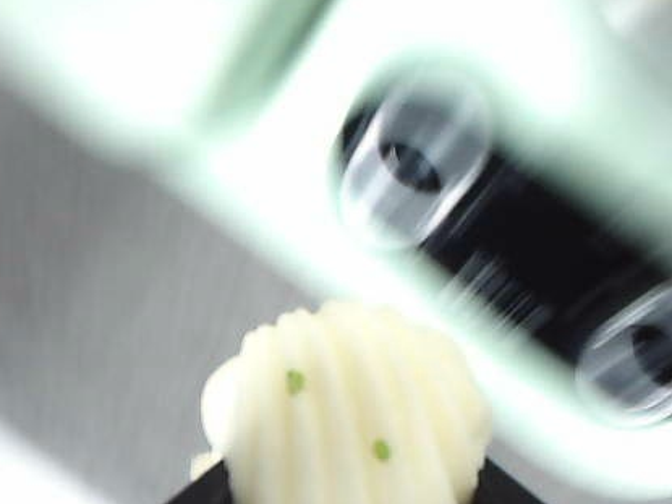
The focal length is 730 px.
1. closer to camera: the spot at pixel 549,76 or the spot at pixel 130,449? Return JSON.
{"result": "spot at pixel 549,76"}
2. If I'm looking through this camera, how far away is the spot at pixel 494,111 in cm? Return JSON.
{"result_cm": 21.0}
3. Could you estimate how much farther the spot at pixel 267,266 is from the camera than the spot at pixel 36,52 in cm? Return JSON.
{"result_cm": 8.7}
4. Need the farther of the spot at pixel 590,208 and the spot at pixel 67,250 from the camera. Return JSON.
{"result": "spot at pixel 67,250"}
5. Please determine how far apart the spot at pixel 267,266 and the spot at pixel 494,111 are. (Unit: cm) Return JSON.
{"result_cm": 11.3}
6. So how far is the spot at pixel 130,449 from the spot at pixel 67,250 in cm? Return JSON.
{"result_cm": 8.6}
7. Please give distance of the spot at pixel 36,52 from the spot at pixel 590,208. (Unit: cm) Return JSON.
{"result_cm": 15.6}
